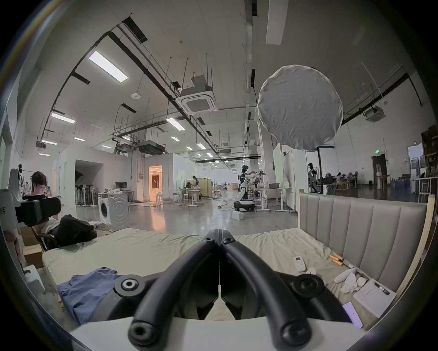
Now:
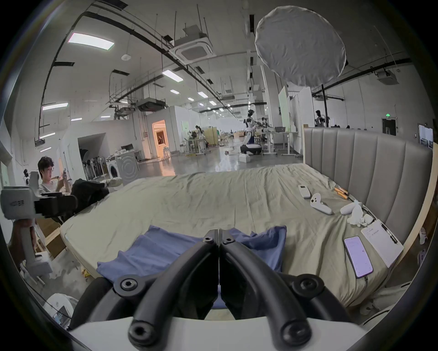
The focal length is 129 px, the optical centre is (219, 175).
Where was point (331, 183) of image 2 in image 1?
[326, 250]
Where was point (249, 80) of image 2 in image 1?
[246, 134]
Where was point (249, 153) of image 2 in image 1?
[243, 209]
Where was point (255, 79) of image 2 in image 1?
[251, 134]
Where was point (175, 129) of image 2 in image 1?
[171, 176]
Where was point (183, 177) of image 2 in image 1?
[176, 239]
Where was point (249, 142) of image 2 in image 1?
[243, 198]
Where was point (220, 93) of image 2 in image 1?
[217, 145]
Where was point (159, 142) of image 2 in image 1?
[153, 186]
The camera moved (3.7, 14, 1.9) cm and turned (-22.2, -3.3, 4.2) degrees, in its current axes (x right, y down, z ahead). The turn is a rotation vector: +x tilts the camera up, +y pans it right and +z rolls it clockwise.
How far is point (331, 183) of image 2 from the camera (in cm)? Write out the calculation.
Match in image 1: (326, 250)
Lens distortion: too large to triangulate
Depth by eye ≈ 61.0 cm
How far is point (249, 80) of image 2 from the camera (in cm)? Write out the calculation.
Match in image 1: (246, 134)
Lens distortion: too large to triangulate
Depth by eye ≈ 617.0 cm
